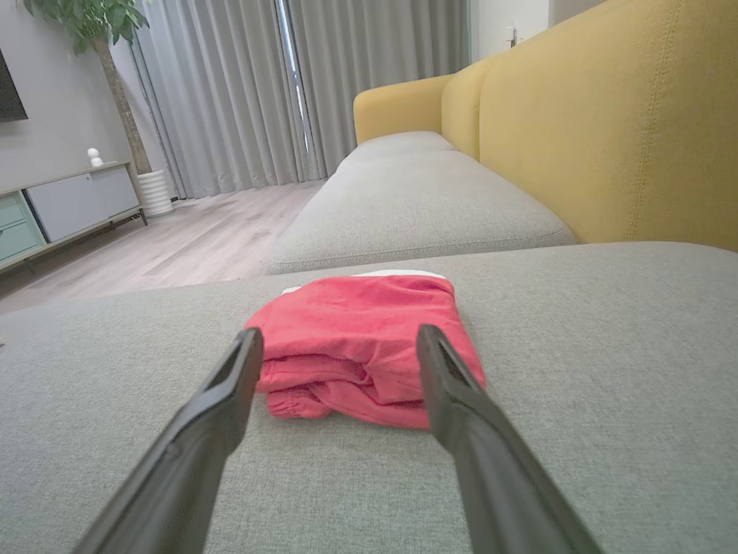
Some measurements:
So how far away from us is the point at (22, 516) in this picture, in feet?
roughly 0.6ft
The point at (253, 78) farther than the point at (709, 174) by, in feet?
roughly 9.7ft
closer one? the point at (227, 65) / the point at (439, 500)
the point at (439, 500)
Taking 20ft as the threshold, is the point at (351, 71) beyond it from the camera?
nope
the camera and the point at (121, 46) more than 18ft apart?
nope
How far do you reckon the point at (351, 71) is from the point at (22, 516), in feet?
roughly 12.4ft
